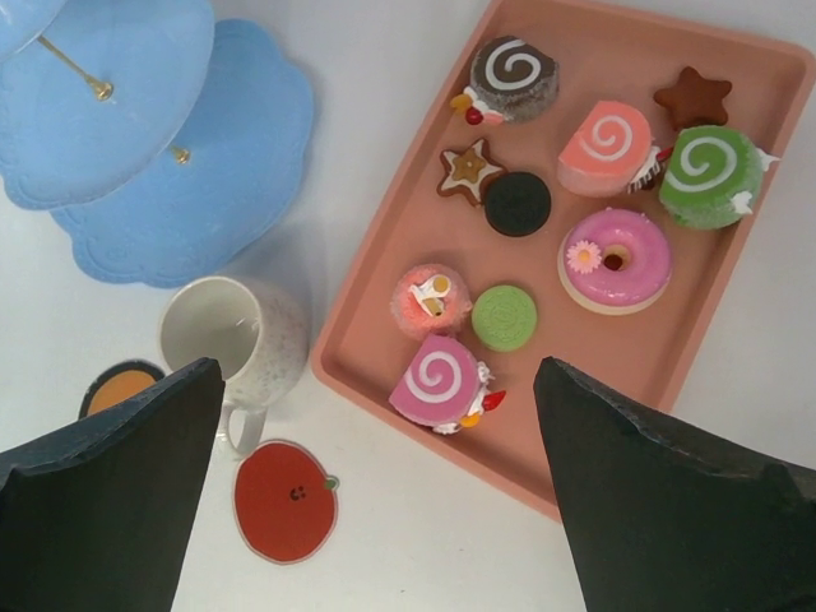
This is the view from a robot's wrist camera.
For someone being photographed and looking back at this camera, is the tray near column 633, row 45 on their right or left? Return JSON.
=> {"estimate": "left"}
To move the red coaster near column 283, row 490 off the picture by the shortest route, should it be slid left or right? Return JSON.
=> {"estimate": "left"}
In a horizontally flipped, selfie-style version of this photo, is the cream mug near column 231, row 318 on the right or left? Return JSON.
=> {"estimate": "right"}
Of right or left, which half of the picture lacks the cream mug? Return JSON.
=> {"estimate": "right"}
